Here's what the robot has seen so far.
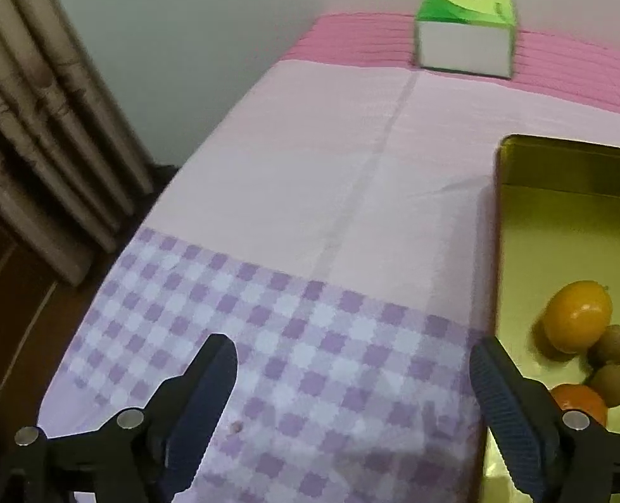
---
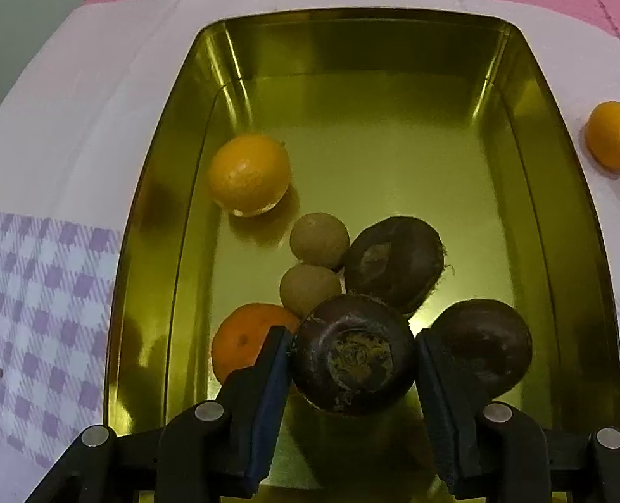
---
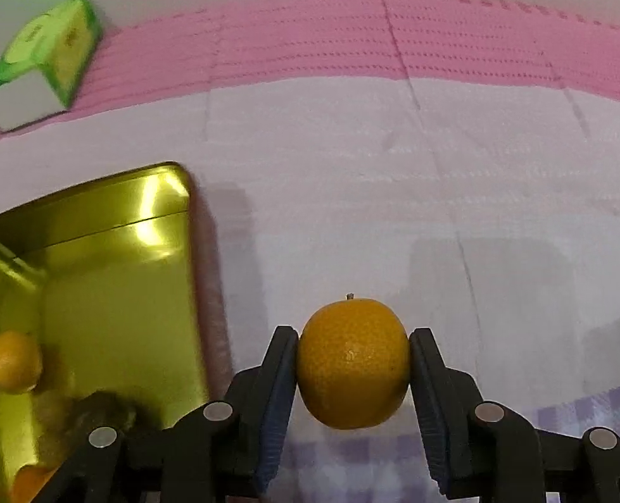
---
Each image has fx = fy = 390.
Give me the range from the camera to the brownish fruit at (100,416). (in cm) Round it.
15
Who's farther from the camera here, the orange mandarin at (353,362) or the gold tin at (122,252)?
gold tin
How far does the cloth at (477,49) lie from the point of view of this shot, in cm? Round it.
28
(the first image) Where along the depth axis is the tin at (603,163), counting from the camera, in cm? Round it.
19
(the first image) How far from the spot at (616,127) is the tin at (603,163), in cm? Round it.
11
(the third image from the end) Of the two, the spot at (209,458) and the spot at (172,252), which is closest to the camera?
spot at (209,458)
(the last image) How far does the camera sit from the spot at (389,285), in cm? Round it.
20
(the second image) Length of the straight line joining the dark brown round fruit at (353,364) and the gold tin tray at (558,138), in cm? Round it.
12
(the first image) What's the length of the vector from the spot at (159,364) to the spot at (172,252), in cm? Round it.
8
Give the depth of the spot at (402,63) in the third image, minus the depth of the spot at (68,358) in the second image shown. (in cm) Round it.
11
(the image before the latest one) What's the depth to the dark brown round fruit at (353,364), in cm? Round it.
10
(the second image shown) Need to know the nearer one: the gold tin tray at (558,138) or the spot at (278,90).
gold tin tray at (558,138)
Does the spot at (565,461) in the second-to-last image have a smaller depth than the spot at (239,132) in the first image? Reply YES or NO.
YES
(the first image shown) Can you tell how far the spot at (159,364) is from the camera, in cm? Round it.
23
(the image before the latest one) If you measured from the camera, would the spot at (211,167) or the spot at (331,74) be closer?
spot at (211,167)
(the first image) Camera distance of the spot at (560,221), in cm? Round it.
22
